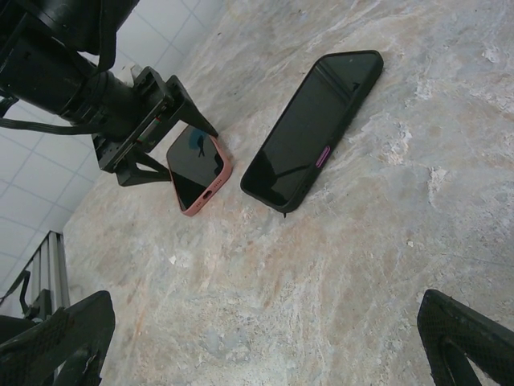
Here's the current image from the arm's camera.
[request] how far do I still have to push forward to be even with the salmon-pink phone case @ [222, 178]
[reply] Roughly 22.2cm
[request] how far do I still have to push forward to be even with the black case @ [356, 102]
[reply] Roughly 17.8cm
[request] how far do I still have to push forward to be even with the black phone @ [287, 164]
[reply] Roughly 17.1cm
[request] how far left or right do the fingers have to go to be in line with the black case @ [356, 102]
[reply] 7.0cm right
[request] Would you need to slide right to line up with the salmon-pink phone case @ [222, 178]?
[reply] No
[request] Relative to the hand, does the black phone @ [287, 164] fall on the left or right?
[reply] Right
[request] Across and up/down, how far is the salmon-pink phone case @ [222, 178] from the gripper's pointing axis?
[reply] 4.3cm left / 5.3cm down
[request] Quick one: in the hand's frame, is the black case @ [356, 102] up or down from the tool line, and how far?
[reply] 3.0cm up
